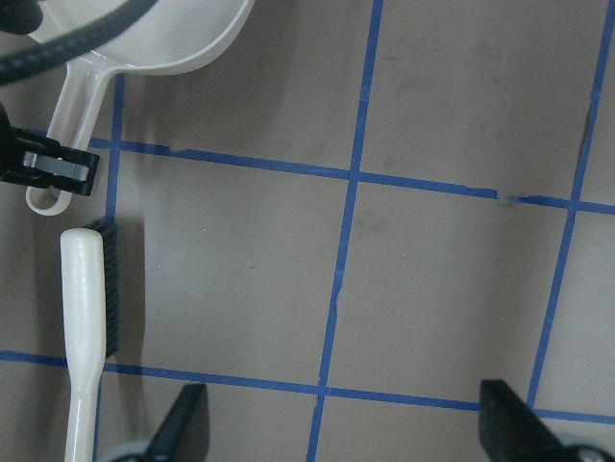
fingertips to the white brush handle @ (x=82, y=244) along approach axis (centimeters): 24.9
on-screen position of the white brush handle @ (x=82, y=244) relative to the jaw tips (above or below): above
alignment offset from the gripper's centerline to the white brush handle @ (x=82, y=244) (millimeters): left by 220 / up by 23
